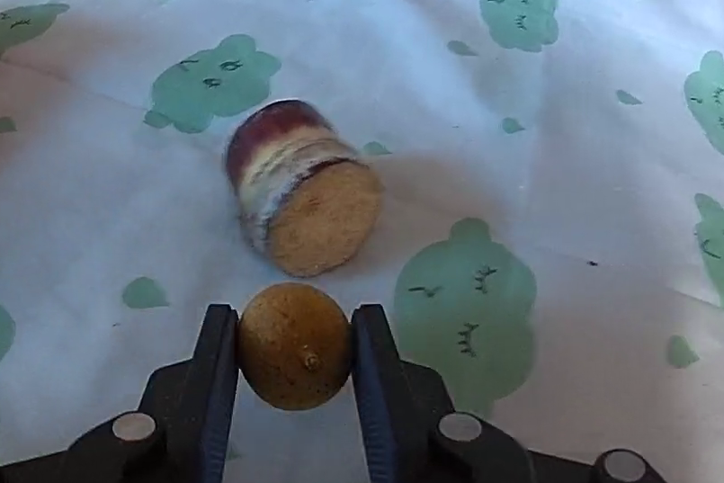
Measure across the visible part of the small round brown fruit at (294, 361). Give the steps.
True size ~ 2.7 cm
Edge pixels: (294, 282), (294, 411)
Size in pixels = 411 - 282 = 129 px
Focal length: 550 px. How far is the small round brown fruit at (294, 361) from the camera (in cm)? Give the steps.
Depth = focal length * true size / size in pixels = 550 * 2.7 / 129 = 11.5 cm
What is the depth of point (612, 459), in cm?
6.3
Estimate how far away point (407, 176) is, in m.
0.183
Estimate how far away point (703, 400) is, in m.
0.122
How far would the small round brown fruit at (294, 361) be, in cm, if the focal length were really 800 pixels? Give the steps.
Depth = focal length * true size / size in pixels = 800 * 2.7 / 129 = 16.7 cm
